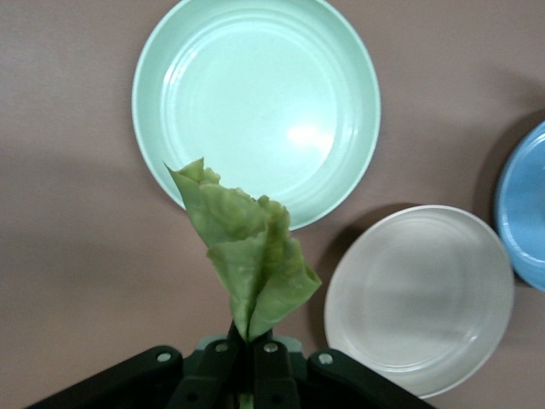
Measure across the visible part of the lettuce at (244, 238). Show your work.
Actual size: about 3.2 cm
Opposite edges: (207, 255), (289, 219)
Size in pixels = sqrt((289 - 207)^2 + (255 - 219)^2) = 90 px
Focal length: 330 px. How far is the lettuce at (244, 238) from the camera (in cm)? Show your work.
Depth = focal length * actual size / size in pixels = 330 * 3.2 / 90 = 11.7 cm
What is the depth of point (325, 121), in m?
0.29
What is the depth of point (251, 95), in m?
0.28
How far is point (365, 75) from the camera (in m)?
0.28
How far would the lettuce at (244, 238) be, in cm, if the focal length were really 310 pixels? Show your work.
Depth = focal length * actual size / size in pixels = 310 * 3.2 / 90 = 11.0 cm
